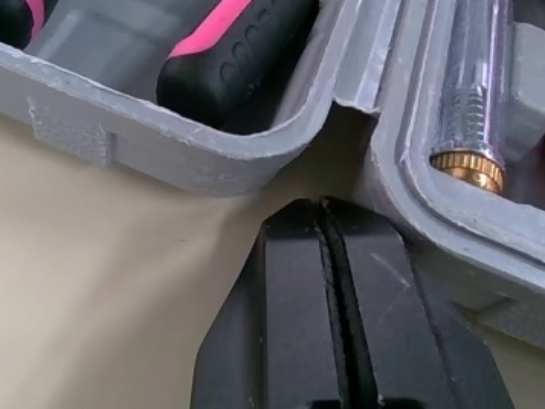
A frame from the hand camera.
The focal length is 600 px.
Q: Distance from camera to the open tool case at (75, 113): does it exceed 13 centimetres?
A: No.
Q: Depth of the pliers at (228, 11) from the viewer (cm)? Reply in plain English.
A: The picture puts the pliers at (228, 11) at a depth of 9.0 centimetres.
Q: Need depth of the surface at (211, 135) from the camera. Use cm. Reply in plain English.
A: The depth of the surface at (211, 135) is 8.0 centimetres.
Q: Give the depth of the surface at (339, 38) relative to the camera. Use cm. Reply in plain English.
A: From where the picture was taken, the surface at (339, 38) is about 9.3 centimetres away.
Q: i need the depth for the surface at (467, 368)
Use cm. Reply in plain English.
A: The distance from the camera to the surface at (467, 368) is 6.4 centimetres.
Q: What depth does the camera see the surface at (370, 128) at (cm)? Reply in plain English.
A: The camera sees the surface at (370, 128) at a depth of 9.1 centimetres.
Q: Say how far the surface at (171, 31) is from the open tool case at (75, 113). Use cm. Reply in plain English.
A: A straight line from the surface at (171, 31) to the open tool case at (75, 113) would be 3.4 centimetres long.
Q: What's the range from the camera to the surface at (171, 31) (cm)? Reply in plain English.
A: The range from the camera to the surface at (171, 31) is 10.8 centimetres.
